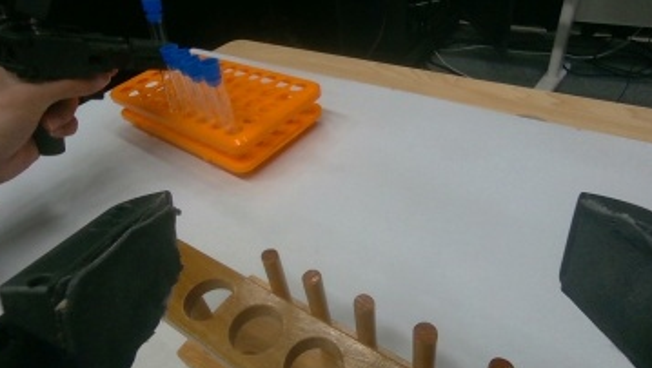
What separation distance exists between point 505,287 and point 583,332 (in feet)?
0.156

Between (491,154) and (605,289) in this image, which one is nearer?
(605,289)

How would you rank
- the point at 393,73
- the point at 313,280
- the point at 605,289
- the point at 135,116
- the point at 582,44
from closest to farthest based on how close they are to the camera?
the point at 605,289 → the point at 313,280 → the point at 135,116 → the point at 393,73 → the point at 582,44

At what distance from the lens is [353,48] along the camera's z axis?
1.636 meters

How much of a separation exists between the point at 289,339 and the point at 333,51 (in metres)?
1.638

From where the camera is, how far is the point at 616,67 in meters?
1.595

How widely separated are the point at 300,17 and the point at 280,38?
0.131 m

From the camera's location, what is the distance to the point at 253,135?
357 millimetres

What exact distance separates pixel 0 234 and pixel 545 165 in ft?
1.647

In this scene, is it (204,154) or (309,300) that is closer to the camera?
(309,300)

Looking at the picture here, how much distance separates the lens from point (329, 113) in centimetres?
45.3

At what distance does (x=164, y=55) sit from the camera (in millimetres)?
353

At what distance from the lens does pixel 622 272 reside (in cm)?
7.0

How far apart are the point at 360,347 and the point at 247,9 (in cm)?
166.4

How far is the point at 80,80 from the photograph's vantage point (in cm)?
32.8

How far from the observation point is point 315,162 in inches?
15.19

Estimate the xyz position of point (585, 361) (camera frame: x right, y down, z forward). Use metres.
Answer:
(0.143, 0.098, 0.215)

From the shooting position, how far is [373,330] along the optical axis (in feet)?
0.609

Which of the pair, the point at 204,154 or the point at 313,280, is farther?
the point at 204,154

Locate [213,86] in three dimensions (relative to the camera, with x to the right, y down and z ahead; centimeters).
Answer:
(-9.3, -8.1, 32.5)

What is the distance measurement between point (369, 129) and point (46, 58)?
0.289 m

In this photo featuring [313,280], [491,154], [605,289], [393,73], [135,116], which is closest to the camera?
[605,289]

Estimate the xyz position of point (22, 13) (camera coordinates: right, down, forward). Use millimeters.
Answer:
(-232, -131, 300)
